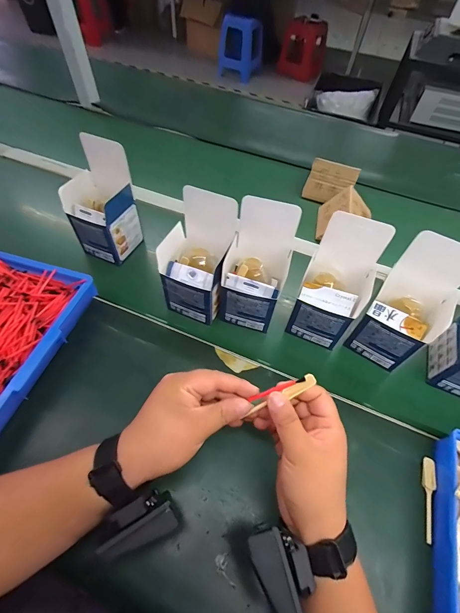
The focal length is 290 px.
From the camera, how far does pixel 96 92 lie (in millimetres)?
883

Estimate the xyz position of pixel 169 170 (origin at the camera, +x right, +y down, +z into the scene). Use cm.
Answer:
(-20.6, -46.4, 100.5)

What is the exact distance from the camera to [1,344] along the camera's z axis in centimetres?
38.8

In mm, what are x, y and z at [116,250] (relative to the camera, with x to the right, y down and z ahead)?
(-198, -99, 514)

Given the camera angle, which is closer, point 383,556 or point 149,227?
point 383,556

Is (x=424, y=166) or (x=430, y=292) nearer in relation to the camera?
(x=430, y=292)

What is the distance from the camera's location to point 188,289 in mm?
423

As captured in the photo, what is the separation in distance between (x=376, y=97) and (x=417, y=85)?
296 millimetres

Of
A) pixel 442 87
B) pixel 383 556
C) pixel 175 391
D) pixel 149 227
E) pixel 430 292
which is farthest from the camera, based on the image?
pixel 442 87

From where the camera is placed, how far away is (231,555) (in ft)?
1.049

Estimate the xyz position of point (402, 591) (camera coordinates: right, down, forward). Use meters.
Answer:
(0.180, 0.296, 0.306)

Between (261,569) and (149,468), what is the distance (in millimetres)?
121

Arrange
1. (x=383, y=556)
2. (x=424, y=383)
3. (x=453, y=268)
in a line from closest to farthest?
1. (x=383, y=556)
2. (x=453, y=268)
3. (x=424, y=383)

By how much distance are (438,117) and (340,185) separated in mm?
1562

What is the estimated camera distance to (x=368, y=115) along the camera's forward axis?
7.100 ft

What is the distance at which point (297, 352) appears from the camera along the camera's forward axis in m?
0.484

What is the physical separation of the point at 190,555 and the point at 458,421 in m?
0.400

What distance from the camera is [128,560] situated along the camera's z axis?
30.2 centimetres

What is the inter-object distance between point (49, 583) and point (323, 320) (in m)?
0.410

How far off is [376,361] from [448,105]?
1.921 metres

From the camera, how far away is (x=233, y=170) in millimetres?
932

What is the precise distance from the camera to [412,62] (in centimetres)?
160.3

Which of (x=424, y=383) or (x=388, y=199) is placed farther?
(x=388, y=199)
